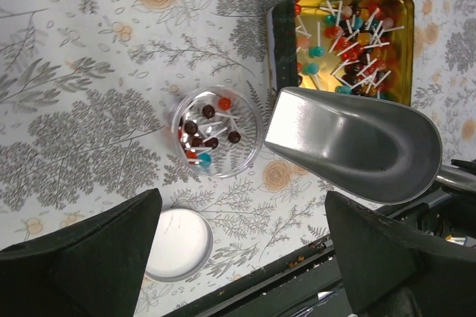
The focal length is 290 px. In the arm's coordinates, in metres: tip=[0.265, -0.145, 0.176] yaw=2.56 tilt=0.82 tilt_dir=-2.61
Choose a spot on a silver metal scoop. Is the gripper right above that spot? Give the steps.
Silver metal scoop: pixel (363, 140)
Spot straight below the gripper: (179, 160)
Error right in the picture: about 0.140 m
Error up in the picture: about 0.022 m
Picture right, in the arm's axes = (cos(yaw), sin(yaw)) = (cos(2.56), sin(2.56)) = (-0.836, 0.549)
Picture up, in the arm's axes = (-sin(yaw), cos(yaw)) = (-0.549, -0.836)
Move = error right * picture right + error up * picture up = 0.140 * (-0.836, 0.549) + 0.022 * (-0.549, -0.836) = (-0.129, 0.058) m
Target = tip + move = (0.265, -0.145) + (-0.129, 0.058) = (0.136, -0.087) m
Length of the move = sqrt((-0.129)^2 + 0.058^2) = 0.141 m
Lined up (within 0.02 m)? 0.141 >= 0.02, so no
